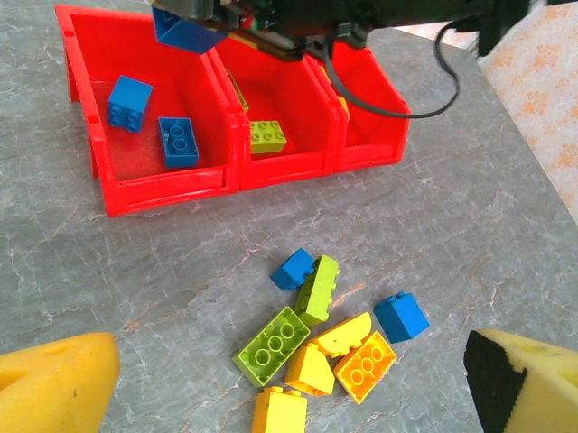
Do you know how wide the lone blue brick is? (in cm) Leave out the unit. 4.3
